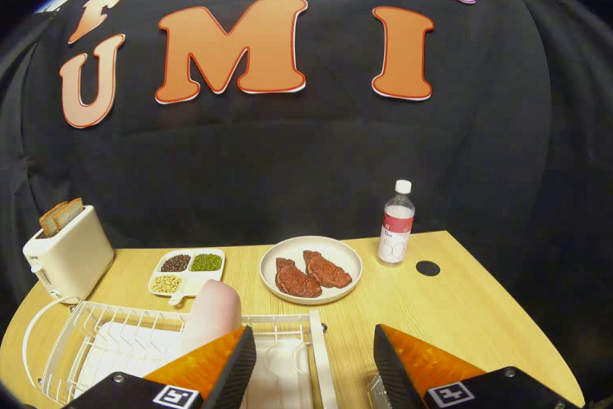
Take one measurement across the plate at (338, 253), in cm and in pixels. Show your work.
Actual size ≈ 19.5 cm
Edges: (260, 270), (361, 270)
Apparent size = 361 − 260 = 101 px
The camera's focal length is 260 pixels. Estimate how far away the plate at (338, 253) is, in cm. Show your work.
Distance = focal length × actual size / apparent size = 260 × 19.5 / 101 = 50.2 cm
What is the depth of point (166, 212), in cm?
61.6
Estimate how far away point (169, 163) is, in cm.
54.9
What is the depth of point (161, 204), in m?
0.603
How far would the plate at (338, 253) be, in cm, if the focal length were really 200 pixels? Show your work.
Distance = focal length × actual size / apparent size = 200 × 19.5 / 101 = 38.6 cm
